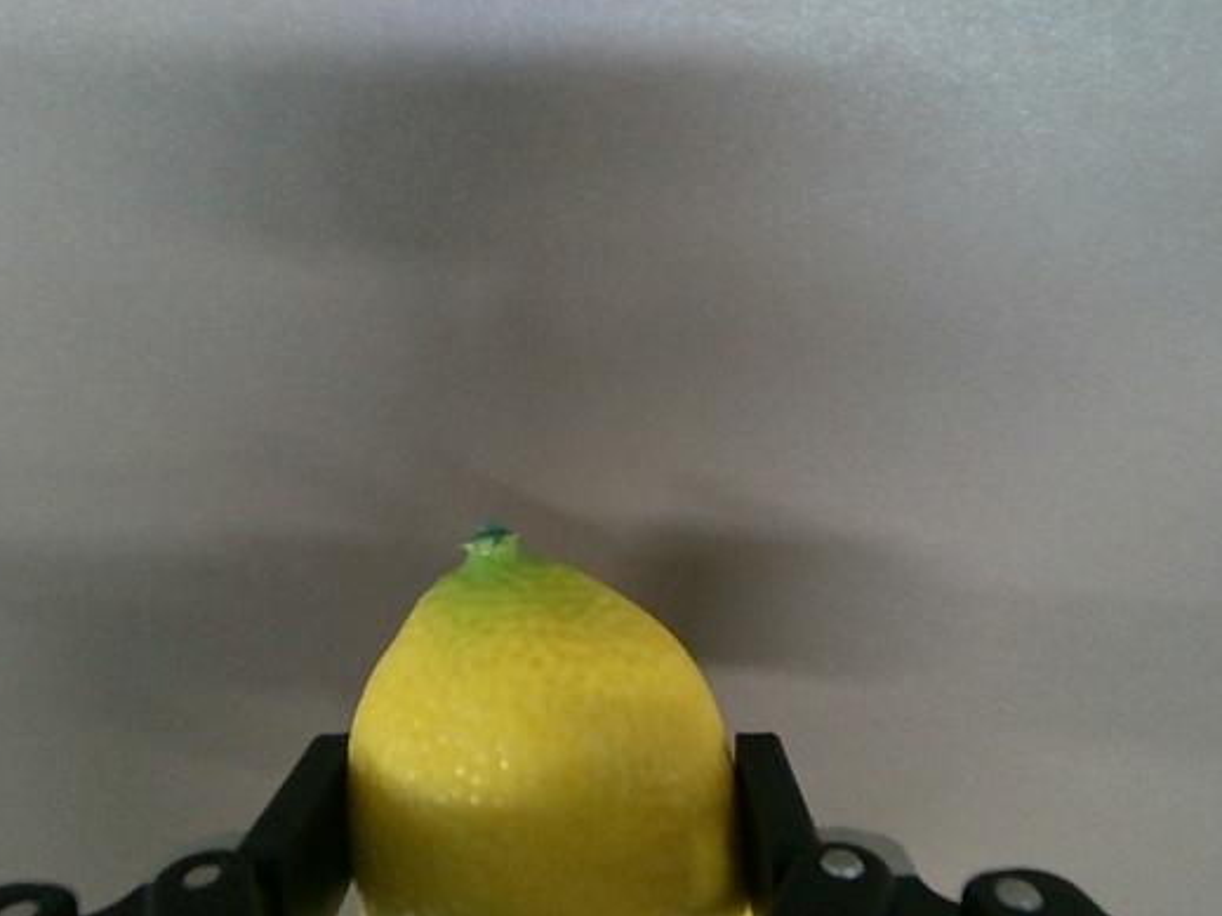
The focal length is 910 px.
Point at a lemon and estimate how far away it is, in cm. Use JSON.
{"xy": [542, 771], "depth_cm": 12.3}
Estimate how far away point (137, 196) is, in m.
0.175
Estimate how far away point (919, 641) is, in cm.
19.2
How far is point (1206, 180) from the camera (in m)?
0.154
